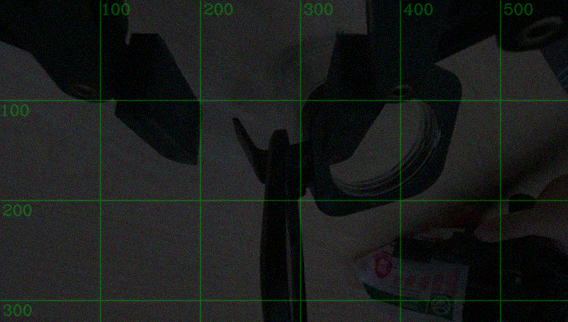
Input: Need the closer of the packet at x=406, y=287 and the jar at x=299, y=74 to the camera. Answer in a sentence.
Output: Between the jar at x=299, y=74 and the packet at x=406, y=287, the nearer to the camera turns out to be the jar.
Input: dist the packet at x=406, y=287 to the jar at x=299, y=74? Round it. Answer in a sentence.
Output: Between the packet at x=406, y=287 and the jar at x=299, y=74, the distance is 9 inches.
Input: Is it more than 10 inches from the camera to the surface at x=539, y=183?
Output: yes
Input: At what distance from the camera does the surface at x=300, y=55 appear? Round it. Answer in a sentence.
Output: The surface at x=300, y=55 is at a depth of 7 inches.
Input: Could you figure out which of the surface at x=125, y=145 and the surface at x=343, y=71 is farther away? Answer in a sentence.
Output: Of the pair the surface at x=125, y=145 and the surface at x=343, y=71, the one farther out is the surface at x=125, y=145.
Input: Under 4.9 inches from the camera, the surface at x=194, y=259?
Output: no
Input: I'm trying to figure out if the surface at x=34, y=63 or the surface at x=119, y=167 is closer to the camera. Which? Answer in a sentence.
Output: Between the surface at x=34, y=63 and the surface at x=119, y=167, the one closer to the camera is the surface at x=34, y=63.
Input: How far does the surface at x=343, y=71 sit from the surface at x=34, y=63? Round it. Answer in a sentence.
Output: The real-world distance between the surface at x=34, y=63 and the surface at x=343, y=71 is approximately 7 inches.
